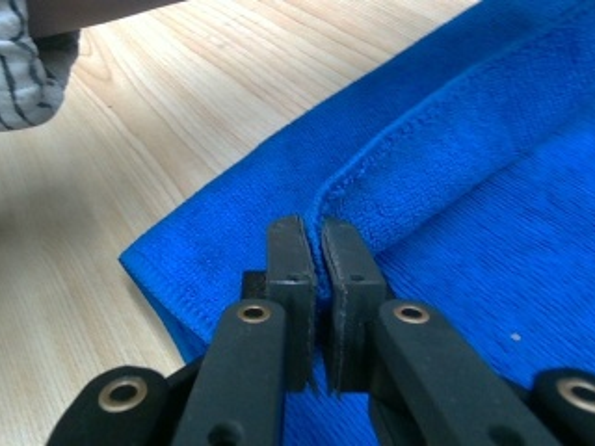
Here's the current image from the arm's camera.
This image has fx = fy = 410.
- From this vantage point, how far off is the cloth seen at (x=532, y=186)?
- 16.9 cm
- which one closer to camera, the spot at (x=413, y=316) or the spot at (x=21, y=398)?
- the spot at (x=413, y=316)
- Between the spot at (x=374, y=34) and the cloth seen at (x=532, y=186), what's the distance?
- 13.5 cm
- What is the depth value of the spot at (x=73, y=175)?
- 20.8 cm
- the depth at the spot at (x=374, y=34)?
- 24.6 cm
- how far between the spot at (x=413, y=316) and the spot at (x=21, y=398)
- 15.2 cm
- Find the real distance, not the image one, between the spot at (x=116, y=359) and the spot at (x=175, y=104).
- 14.6 cm
